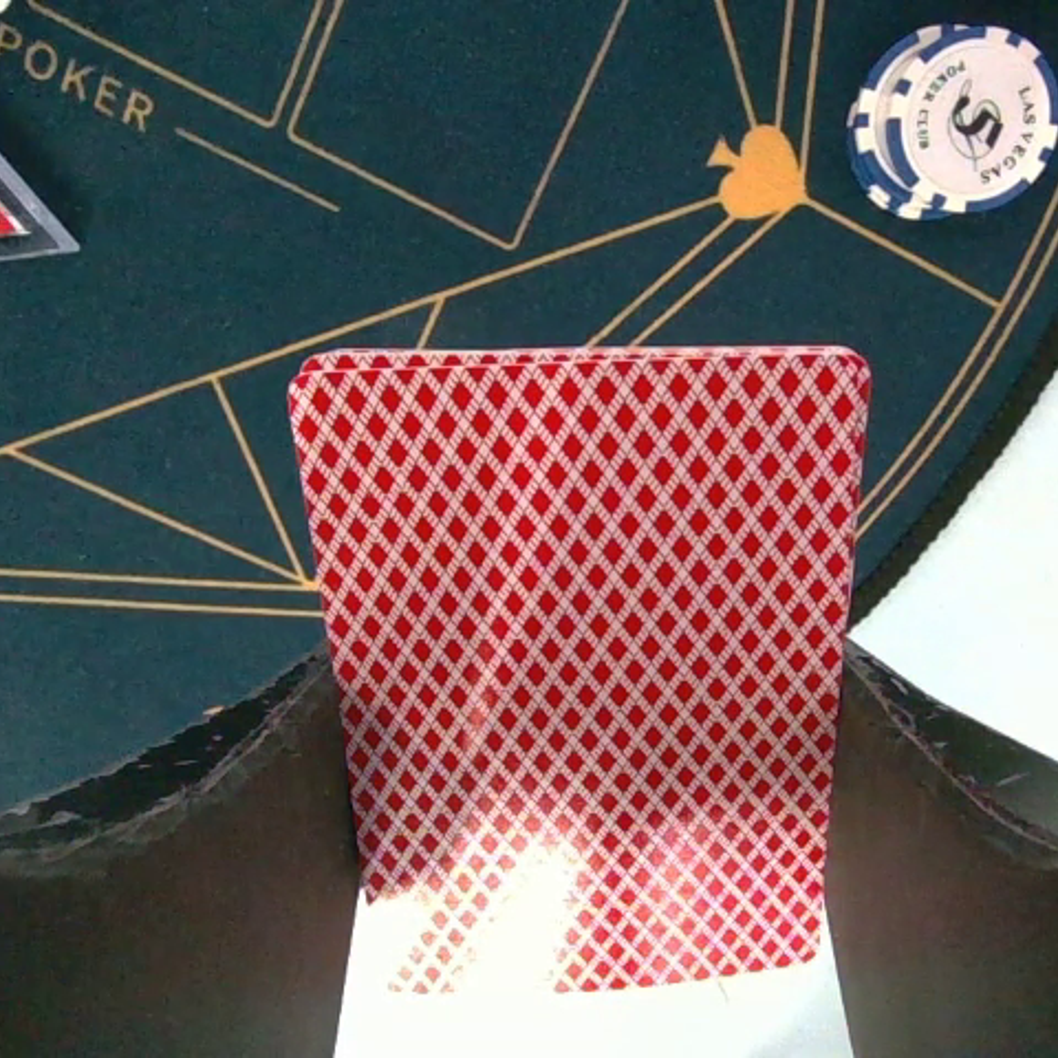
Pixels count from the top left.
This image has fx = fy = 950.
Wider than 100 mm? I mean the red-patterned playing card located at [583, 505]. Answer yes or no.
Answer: no
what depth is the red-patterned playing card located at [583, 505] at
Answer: around 107 mm
